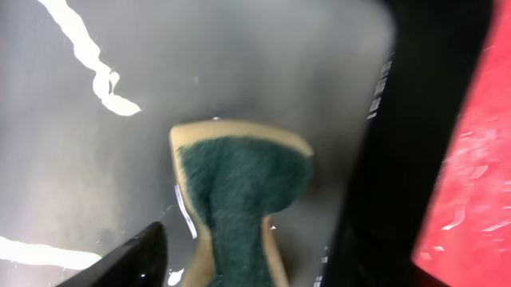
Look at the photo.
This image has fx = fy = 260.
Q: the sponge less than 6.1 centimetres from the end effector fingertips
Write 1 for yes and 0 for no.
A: 1
